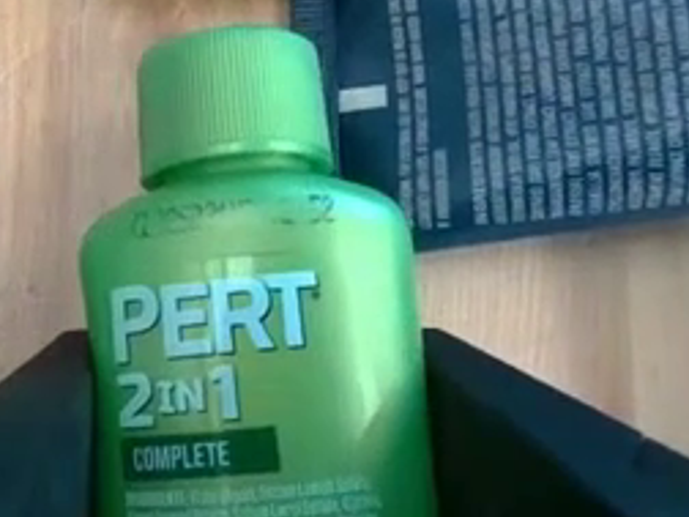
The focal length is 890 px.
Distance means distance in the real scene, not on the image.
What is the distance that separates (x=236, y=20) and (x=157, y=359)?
0.183ft

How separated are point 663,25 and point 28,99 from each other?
0.080m

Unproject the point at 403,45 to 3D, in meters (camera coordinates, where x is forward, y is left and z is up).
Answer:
(0.117, -0.007, 0.028)

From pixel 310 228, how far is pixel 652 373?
0.187 feet

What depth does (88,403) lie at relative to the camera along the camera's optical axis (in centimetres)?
8.9

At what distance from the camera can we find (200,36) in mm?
93

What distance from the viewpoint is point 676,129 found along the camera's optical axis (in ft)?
0.361

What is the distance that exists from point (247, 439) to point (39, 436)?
0.065 feet

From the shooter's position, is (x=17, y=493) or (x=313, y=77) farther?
(x=313, y=77)

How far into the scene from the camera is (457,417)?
0.302 feet

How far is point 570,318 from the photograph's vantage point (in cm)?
12.1

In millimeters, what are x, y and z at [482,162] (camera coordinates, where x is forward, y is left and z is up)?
(114, -16, 12)

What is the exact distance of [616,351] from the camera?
12.2 cm

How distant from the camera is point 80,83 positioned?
0.116 m

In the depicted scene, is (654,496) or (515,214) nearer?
(654,496)

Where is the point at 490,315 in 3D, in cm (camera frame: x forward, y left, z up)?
(12.0, -1.8, -0.7)

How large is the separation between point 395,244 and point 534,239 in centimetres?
3.4

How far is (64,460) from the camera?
0.078m

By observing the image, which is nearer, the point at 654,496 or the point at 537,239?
the point at 654,496

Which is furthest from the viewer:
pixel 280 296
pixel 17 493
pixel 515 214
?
pixel 515 214

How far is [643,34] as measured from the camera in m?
0.112

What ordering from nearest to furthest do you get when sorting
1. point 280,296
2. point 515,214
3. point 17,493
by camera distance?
point 17,493, point 280,296, point 515,214
